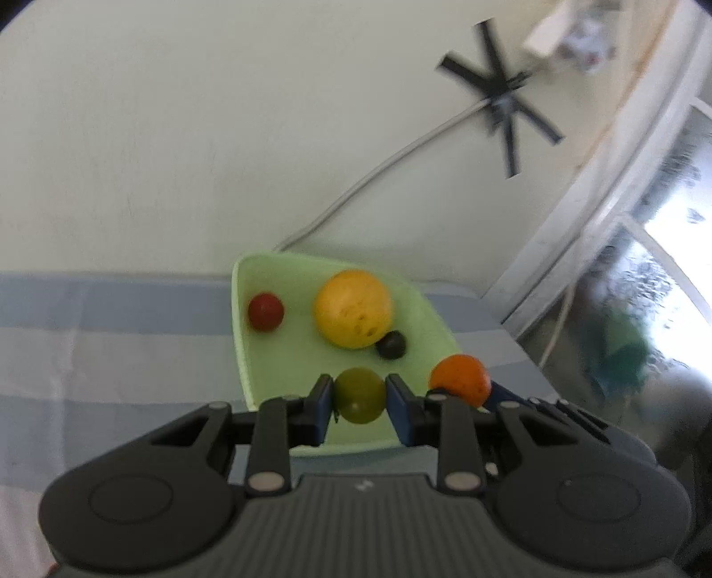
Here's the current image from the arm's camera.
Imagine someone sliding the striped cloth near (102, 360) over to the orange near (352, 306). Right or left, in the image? Right.
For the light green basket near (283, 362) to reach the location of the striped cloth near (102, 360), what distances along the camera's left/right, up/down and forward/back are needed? Left 11 cm / up 1 cm / back 8 cm.
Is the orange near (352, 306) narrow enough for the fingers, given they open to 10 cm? Yes.
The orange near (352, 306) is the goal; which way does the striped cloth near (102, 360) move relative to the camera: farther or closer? Farther.
